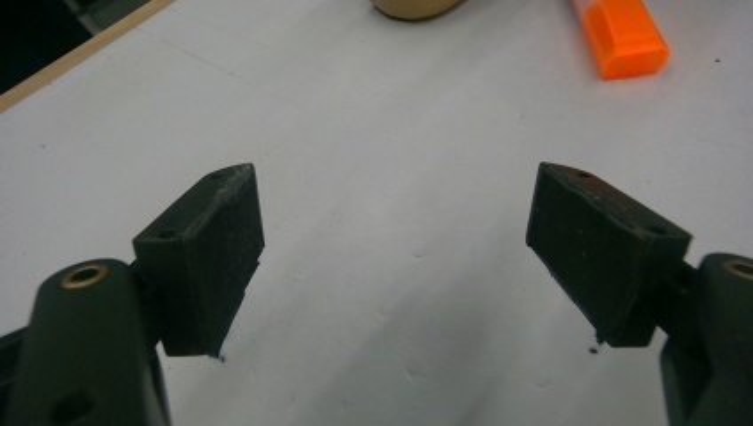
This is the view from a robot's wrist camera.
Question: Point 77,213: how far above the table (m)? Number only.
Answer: 0.00

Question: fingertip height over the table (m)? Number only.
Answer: 0.04

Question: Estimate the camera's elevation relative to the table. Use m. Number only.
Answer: 0.12

